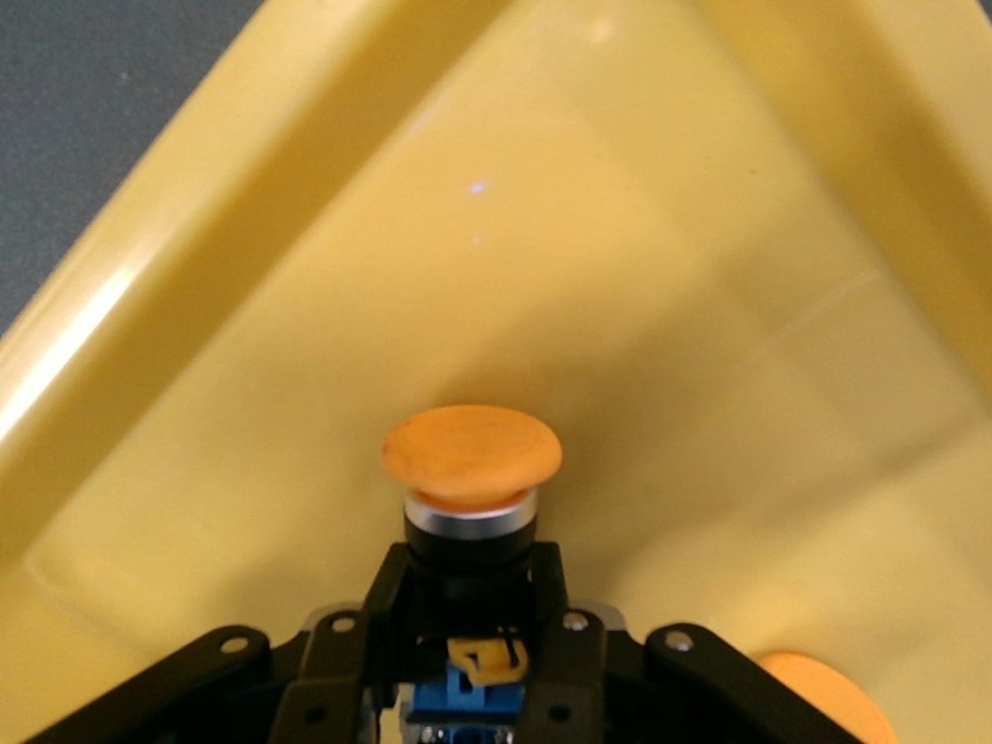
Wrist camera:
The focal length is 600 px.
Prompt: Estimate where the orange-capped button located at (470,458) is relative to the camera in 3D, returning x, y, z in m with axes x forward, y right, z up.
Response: (0.124, -0.006, -0.017)

